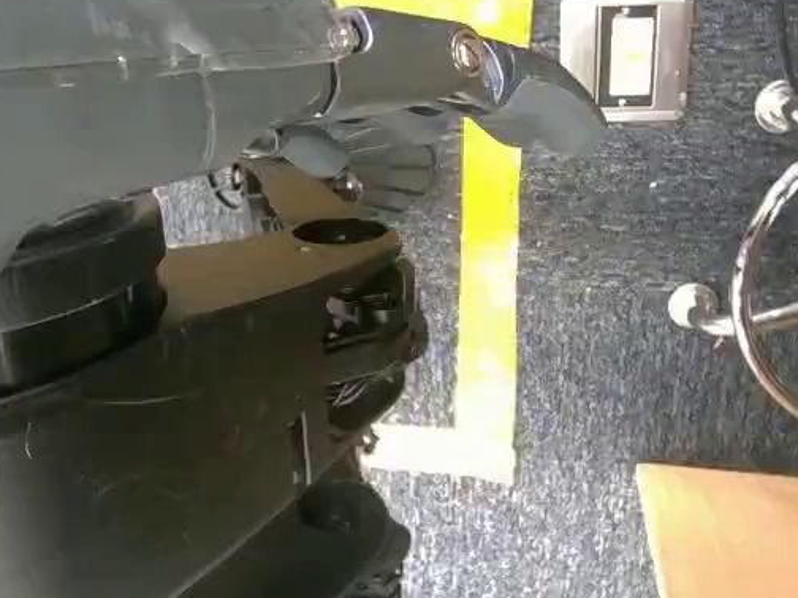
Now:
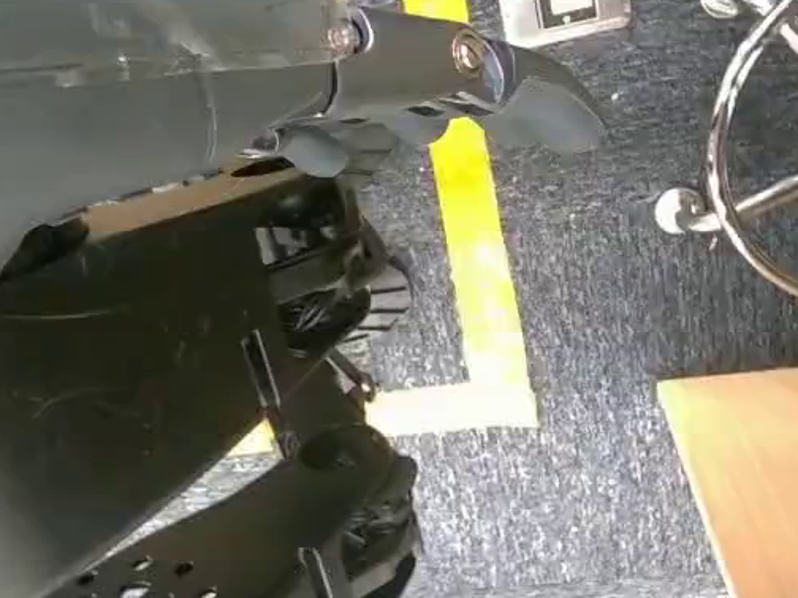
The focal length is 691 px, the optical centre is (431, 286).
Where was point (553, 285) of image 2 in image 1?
[555, 352]
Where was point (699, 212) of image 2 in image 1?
[712, 312]
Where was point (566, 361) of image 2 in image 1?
[552, 427]
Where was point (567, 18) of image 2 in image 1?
[622, 101]
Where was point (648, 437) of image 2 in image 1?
[617, 514]
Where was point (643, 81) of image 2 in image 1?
[683, 175]
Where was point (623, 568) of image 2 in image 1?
out of view
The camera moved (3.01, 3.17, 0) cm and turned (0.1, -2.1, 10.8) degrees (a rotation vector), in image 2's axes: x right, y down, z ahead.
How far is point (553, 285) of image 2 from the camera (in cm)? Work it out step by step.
Same point in image 1: (555, 352)
Lens distortion: small
With the camera's turn undone = (555, 352) rotated by (-0.1, 2.1, -10.8) degrees = (592, 327)
Parallax in y = 327 − 285 = 42 px
Pixels from centre = 327 − 286 = 41 px
Depth = (focal length × move down − pixels from centre × move ahead) ÷ parallax = (691 × 3.17 − 41 × 0) ÷ 42 = (2190.47 − 0) ÷ 42 = 2190.47 ÷ 42 = 52.2 cm
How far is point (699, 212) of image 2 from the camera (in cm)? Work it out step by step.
Same point in image 1: (712, 312)
Lens distortion: small
With the camera's turn undone = (712, 312) rotated by (-0.1, 2.1, -10.8) degrees = (742, 257)
Parallax in y = 257 − 212 = 45 px
Pixels from centre = 257 − 286 = -29 px
Depth = (focal length × move down − pixels from centre × move ahead) ÷ parallax = (691 × 3.17 − (-29) × 0) ÷ 45 = (2190.47 − 0) ÷ 45 = 2190.47 ÷ 45 = 48.7 cm
